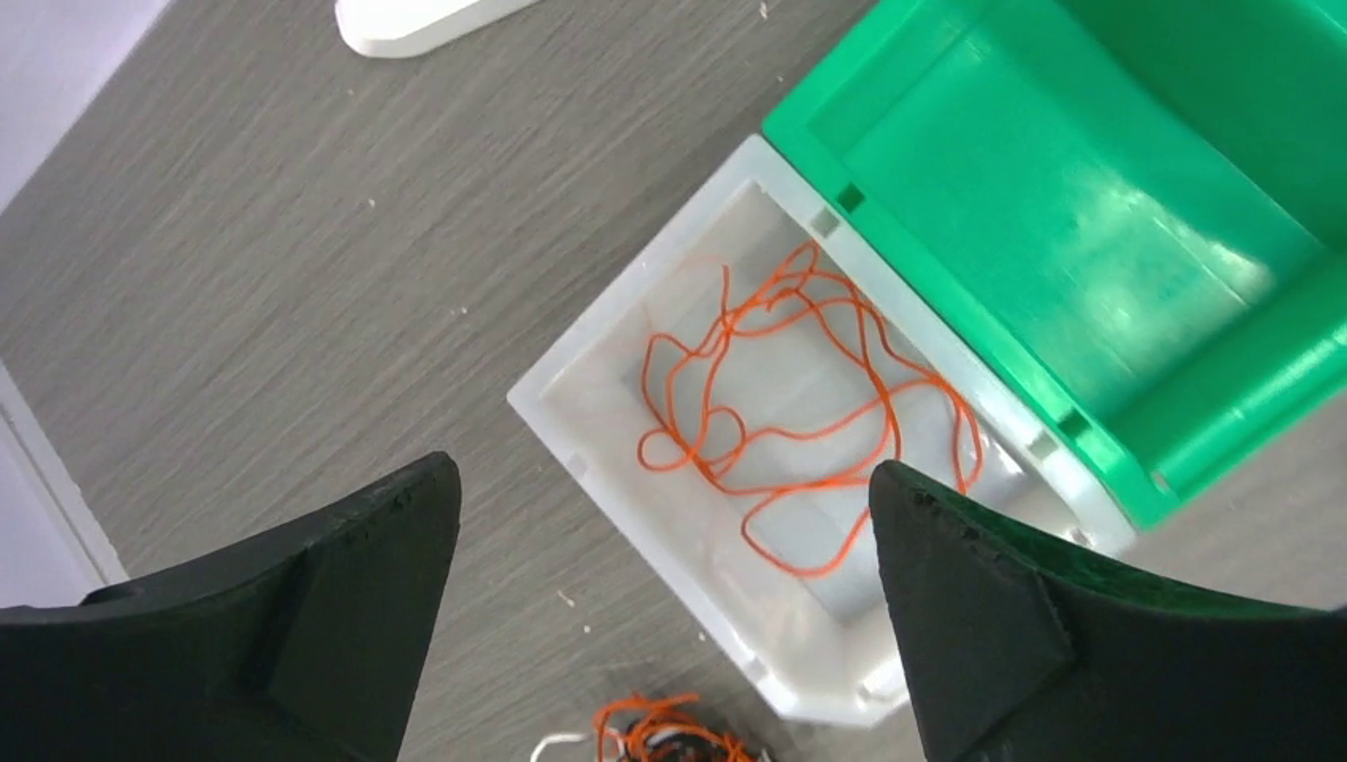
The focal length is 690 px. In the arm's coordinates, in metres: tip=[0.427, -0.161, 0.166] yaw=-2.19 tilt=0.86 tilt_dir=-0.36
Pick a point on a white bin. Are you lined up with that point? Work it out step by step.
White bin: pixel (801, 631)
Going straight down, the gripper lands at: (765, 411)
Offset right in the picture ≈ 0.020 m
Offset up in the picture ≈ -0.078 m
Picture right, in the arm's axes = (cos(yaw), sin(yaw)) = (cos(-2.19), sin(-2.19)) = (-0.580, -0.814)
Picture up, in the arm's axes = (-sin(yaw), cos(yaw)) = (0.814, -0.580)
Move = offset right × picture right + offset up × picture up = 0.020 × (-0.580, -0.814) + (-0.078) × (0.814, -0.580) = (-0.075, 0.029) m
New position = tip + move = (0.427, -0.161) + (-0.075, 0.029) = (0.352, -0.132) m
Length of the move = √((-0.075)² + 0.029²) = 0.080 m
Lined up (within 0.02 m)? 0.080 ≥ 0.02, so no
